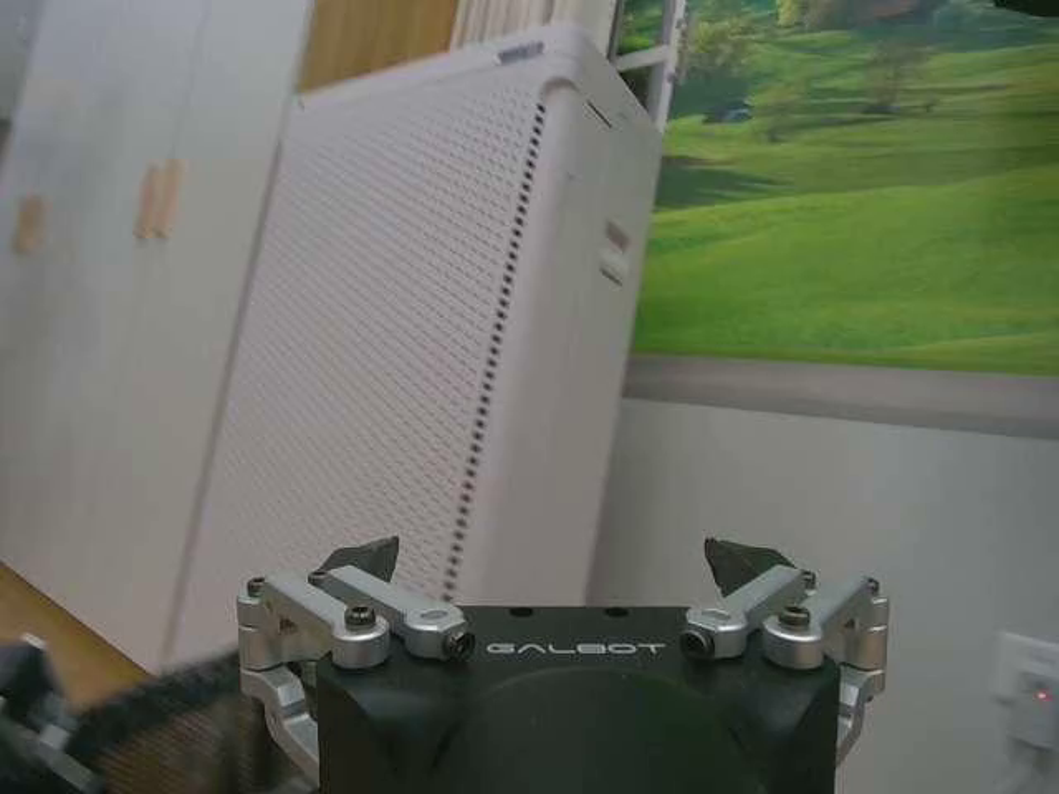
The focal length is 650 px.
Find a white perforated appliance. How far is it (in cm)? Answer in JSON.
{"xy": [427, 364], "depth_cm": 77.9}
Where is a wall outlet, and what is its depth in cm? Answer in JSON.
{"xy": [1020, 654], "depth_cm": 81.3}
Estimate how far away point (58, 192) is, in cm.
169.2
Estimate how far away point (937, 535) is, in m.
0.890
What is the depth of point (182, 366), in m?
1.167
